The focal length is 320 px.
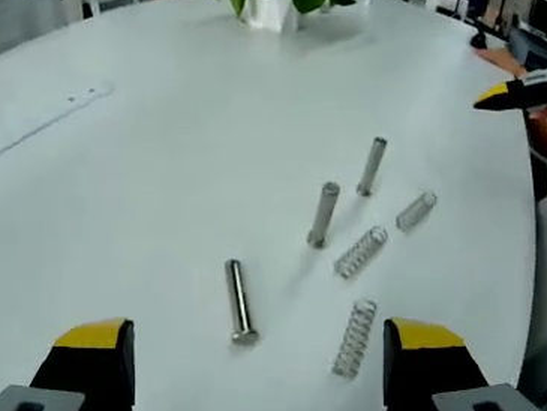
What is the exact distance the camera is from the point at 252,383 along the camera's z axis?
0.17 metres

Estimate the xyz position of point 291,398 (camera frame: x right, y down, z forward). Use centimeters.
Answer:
(1.3, 11.5, 16.5)

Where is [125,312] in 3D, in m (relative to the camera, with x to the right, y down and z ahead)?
(-0.099, 0.074, 0.191)

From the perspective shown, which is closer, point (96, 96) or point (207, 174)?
point (207, 174)

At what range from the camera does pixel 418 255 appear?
9.57 inches

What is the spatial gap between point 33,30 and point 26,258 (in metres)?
0.93

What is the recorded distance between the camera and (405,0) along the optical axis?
4.667 feet

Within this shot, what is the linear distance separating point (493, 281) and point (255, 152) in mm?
264

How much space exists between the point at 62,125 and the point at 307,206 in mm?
326

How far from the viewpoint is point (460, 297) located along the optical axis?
21.6 cm

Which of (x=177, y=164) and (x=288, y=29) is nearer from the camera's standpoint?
(x=177, y=164)

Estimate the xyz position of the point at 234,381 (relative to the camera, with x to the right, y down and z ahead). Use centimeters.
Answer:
(-2.2, 10.6, 16.9)

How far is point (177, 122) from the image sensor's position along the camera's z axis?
1.145 feet

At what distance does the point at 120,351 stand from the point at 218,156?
0.25 m

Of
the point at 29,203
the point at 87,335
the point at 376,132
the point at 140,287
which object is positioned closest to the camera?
the point at 87,335

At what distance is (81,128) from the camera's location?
1.094ft

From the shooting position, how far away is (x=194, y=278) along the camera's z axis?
8.53 inches

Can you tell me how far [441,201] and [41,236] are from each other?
378mm

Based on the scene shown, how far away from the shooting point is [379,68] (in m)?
0.53

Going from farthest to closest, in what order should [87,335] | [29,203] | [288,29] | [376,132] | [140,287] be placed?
1. [288,29]
2. [376,132]
3. [29,203]
4. [140,287]
5. [87,335]

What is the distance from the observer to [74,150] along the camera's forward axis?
0.992 feet

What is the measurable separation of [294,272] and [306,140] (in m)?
0.17
